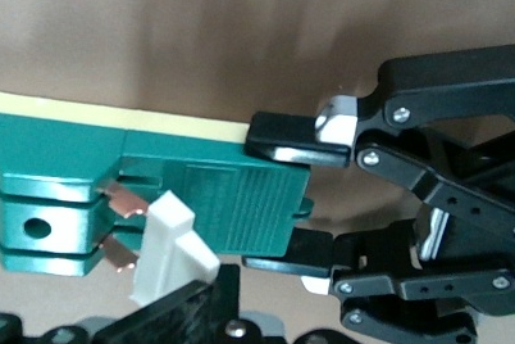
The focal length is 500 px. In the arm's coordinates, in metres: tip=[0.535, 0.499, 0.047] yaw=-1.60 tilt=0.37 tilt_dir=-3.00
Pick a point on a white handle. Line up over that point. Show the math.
White handle: at (169, 247)
Spot straight below the gripper: (209, 242)
Gap right in the picture ≈ -0.012 m
Gap up in the picture ≈ 0.025 m
Picture right, in the arm's axes = (cos(yaw), sin(yaw)) = (cos(-1.60), sin(-1.60)) = (-0.029, -1.000)
Picture up, in the arm's axes = (-sin(yaw), cos(yaw)) = (1.000, -0.029)
Move = gap right × picture right + gap up × picture up = -0.012 × (-0.029, -1.000) + 0.025 × (1.000, -0.029) = (0.025, 0.011) m
Target = tip + move = (0.535, 0.499) + (0.025, 0.011) = (0.560, 0.510) m
Length of the move = √(0.025² + 0.011²) = 0.027 m
Lined up already (within 0.02 m)? 0.027 ≥ 0.02, so no
